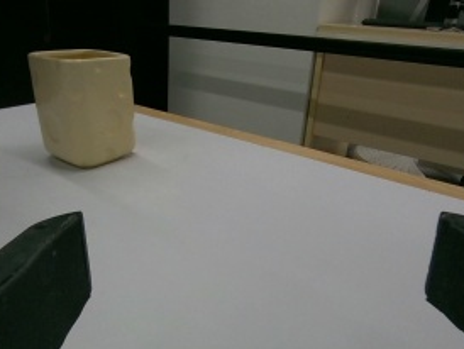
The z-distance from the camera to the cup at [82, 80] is 34.6 centimetres.
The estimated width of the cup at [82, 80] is 9.7 centimetres.
